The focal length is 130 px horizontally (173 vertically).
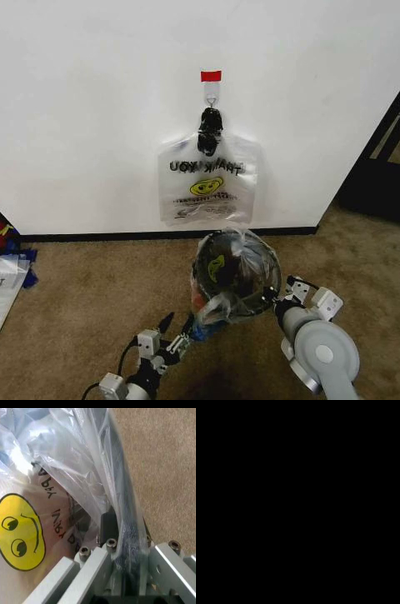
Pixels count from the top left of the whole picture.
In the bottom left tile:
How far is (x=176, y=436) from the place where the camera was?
32.8 centimetres

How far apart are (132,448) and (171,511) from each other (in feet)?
0.567

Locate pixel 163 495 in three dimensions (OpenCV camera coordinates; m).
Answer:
(0.169, -0.021, 0.330)

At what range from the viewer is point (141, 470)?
0.368m

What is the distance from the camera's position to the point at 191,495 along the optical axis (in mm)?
298

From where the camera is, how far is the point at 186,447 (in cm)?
31.4

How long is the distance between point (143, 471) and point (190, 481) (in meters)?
0.115

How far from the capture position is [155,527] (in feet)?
1.093

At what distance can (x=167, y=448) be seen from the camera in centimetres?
33.7

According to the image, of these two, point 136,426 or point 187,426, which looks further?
point 136,426

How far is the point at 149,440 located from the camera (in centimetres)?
36.3

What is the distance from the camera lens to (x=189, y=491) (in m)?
0.302

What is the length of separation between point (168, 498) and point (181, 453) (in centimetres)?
9.0

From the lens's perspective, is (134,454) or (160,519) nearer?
(160,519)

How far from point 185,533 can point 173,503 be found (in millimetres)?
59

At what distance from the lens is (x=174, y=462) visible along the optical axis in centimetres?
32.4

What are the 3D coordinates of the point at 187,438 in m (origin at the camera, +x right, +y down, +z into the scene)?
(0.221, -0.125, 0.314)

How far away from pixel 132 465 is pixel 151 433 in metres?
0.083

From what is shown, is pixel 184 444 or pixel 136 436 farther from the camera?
pixel 136 436

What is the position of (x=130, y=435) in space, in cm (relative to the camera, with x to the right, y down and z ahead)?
(9.7, -16.0, 39.6)

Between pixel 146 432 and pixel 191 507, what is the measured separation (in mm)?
194
